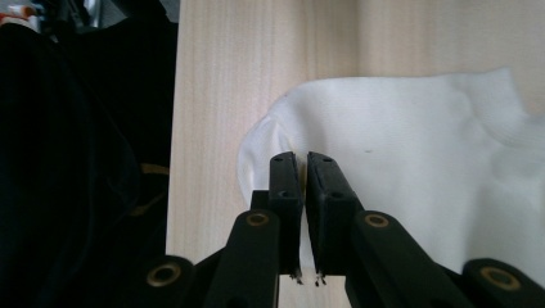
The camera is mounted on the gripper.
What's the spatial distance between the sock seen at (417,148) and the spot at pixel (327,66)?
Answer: 60 millimeters.
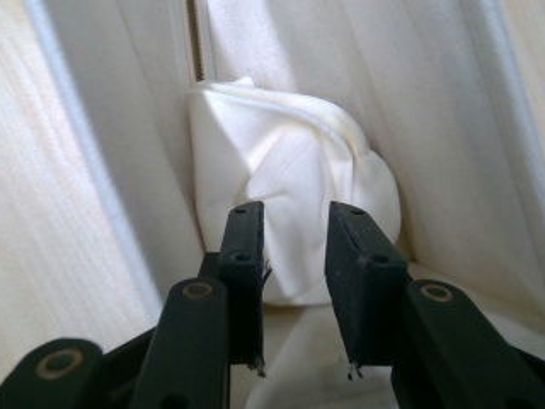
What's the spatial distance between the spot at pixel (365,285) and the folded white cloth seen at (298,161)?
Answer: 75 millimeters.
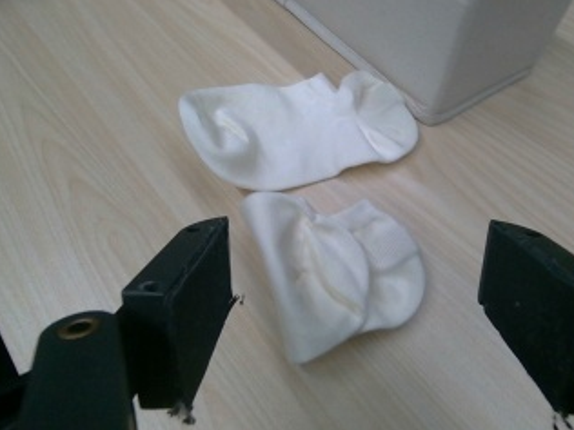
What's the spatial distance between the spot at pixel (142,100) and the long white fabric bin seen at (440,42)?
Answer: 205 millimeters.
